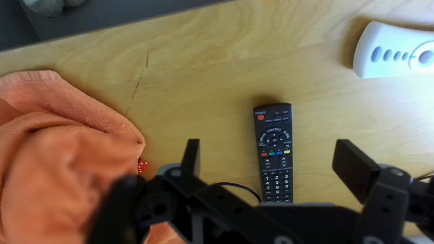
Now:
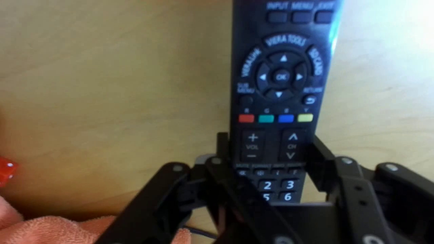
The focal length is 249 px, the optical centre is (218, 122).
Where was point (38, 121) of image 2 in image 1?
[167, 144]
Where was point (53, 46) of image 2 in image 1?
[188, 116]
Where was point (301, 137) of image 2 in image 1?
moved
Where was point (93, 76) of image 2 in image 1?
[201, 129]
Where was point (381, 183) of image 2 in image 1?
on the gripper
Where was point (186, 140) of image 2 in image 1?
[236, 161]
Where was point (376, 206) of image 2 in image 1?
on the gripper
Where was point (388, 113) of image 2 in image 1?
hidden
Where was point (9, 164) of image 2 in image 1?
[146, 162]
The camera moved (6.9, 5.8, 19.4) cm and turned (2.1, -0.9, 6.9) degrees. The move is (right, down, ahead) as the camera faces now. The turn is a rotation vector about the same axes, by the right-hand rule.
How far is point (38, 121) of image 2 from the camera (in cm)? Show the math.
Same point in image 1: (167, 144)
Lens distortion: small
Without the rotation = (167, 144) rotated by (-2.1, 0.9, -6.9) degrees = (174, 159)
Disparity in x = 174 − 38 = 136 px
Pixels from centre = 174 − 218 = -44 px
Depth = (focal length × move right − pixels from centre × move ahead) ÷ disparity = (249 × 6.9 − (-44) × 19.4) ÷ 136 = (1718.1 − (-853.6)) ÷ 136 = 2571.7 ÷ 136 = 18.9 cm
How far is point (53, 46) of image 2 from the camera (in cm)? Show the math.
Same point in image 1: (188, 116)
Lens distortion: small
Without the rotation = (188, 116) rotated by (-2.1, 0.9, -6.9) degrees = (192, 129)
Disparity in x = 192 − 53 = 139 px
Pixels from centre = 192 − 218 = -26 px
Depth = (focal length × move right − pixels from centre × move ahead) ÷ disparity = (249 × 6.9 − (-26) × 19.4) ÷ 139 = (1718.1 − (-504.4)) ÷ 139 = 2222.5 ÷ 139 = 16.0 cm
